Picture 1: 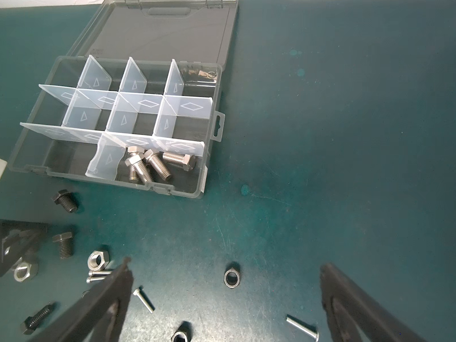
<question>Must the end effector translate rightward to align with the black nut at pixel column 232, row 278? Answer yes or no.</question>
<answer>yes</answer>
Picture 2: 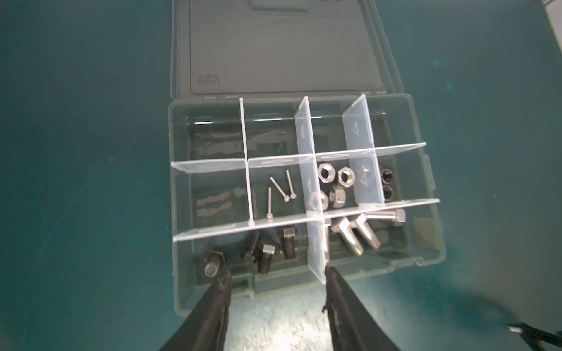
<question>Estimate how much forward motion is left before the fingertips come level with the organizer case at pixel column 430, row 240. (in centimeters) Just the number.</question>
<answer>11.7</answer>
